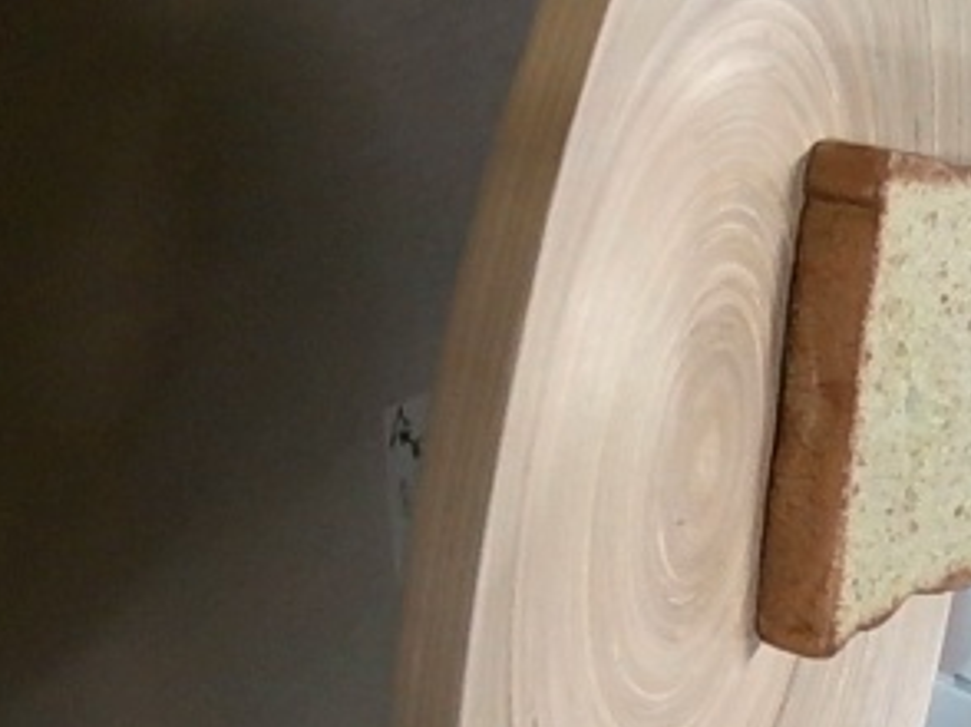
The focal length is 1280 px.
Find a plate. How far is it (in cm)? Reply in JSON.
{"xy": [642, 536], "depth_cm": 22.9}
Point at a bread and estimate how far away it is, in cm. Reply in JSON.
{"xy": [939, 388], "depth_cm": 29.8}
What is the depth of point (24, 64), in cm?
18.7
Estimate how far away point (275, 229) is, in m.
0.245
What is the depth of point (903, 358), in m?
0.284
